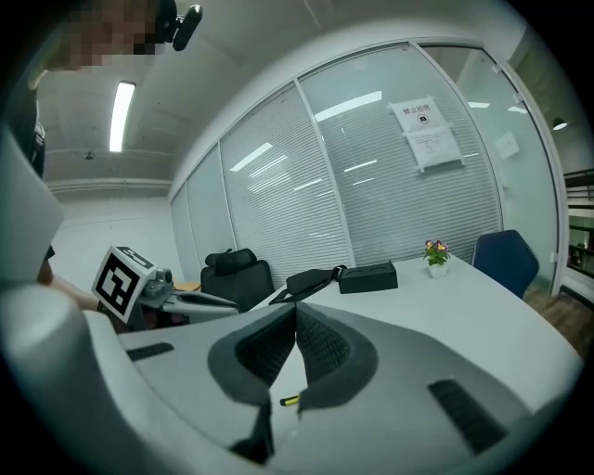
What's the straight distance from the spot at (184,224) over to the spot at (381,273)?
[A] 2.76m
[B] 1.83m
A
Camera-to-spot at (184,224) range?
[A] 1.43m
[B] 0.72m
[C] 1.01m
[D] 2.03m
D
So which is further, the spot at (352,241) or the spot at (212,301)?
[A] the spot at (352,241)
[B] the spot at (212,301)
A
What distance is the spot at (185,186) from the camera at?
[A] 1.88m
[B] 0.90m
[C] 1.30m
A
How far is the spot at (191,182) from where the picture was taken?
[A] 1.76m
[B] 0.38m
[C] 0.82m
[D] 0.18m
A
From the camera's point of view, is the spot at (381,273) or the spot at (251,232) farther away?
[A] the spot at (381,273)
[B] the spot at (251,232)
B
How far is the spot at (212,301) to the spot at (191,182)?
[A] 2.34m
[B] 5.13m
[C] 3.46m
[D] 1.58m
A
